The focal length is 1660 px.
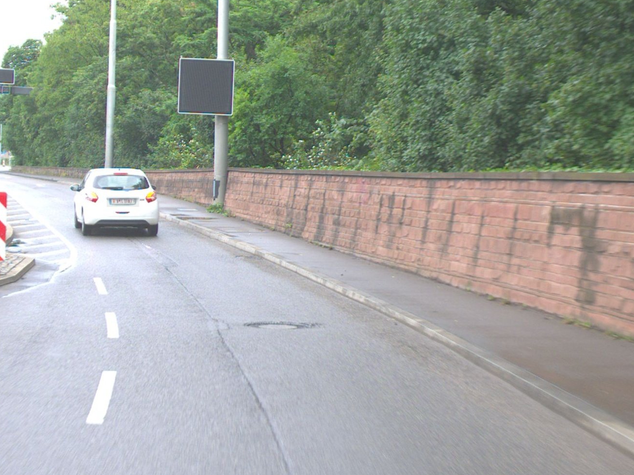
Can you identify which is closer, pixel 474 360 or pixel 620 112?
pixel 474 360

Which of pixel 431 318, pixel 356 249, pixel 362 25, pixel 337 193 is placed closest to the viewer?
pixel 431 318

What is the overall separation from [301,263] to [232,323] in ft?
29.4

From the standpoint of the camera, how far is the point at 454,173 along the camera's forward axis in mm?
29272

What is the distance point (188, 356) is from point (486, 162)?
10.6 metres

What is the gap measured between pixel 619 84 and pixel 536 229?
3371mm

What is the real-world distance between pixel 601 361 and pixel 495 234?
6669mm

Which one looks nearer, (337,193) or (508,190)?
(508,190)

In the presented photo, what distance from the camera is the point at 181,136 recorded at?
64.0 m

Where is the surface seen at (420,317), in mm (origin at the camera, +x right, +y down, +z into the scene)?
(1244, 965, 20105)

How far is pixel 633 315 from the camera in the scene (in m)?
16.7

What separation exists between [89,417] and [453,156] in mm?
15959

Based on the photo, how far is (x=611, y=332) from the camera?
57.1 feet

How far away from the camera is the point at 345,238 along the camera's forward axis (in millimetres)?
31720

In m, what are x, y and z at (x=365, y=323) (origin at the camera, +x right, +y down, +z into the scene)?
(0.58, 1.04, 20.31)

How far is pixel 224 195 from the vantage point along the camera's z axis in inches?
1873

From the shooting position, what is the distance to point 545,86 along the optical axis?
90.6 ft

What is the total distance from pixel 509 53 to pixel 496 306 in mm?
9721

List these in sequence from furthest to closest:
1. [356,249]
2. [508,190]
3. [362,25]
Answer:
[362,25], [356,249], [508,190]

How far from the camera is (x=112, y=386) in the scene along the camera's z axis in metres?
14.3

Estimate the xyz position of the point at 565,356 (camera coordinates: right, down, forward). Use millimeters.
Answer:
(2430, 1152, 16360)

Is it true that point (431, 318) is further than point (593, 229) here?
Yes

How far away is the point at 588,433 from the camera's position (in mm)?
11493
